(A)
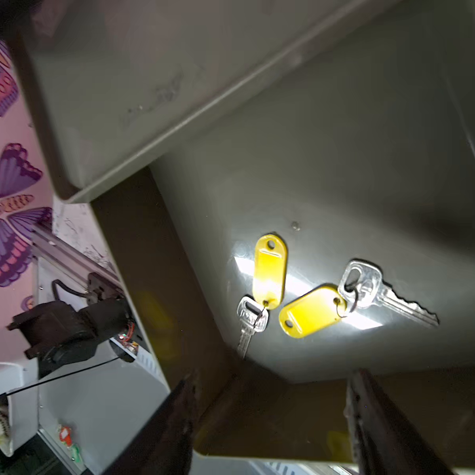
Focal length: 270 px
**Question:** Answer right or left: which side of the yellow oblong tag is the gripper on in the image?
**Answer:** left

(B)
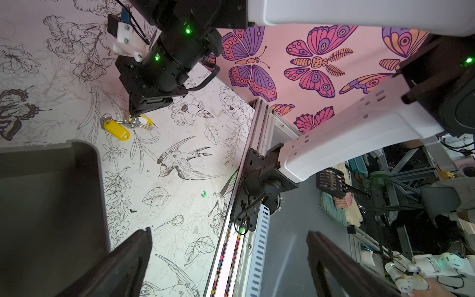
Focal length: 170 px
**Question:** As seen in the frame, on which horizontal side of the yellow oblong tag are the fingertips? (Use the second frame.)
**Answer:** right

